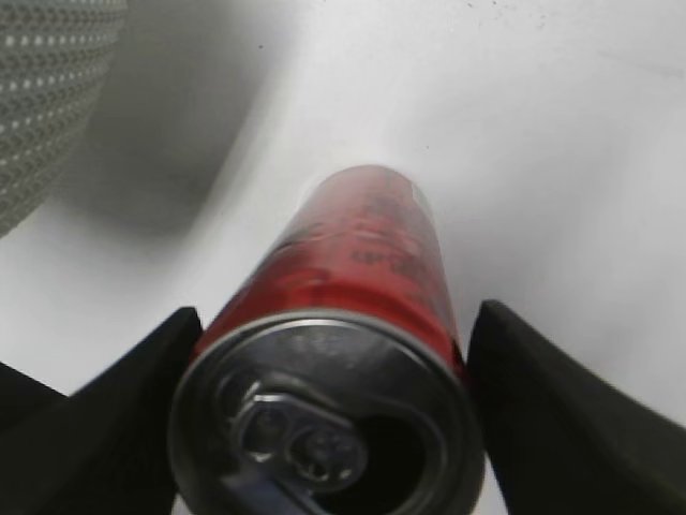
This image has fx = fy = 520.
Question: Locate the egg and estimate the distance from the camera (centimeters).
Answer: Not in frame

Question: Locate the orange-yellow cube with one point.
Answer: No orange-yellow cube in this image

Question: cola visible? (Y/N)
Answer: Y

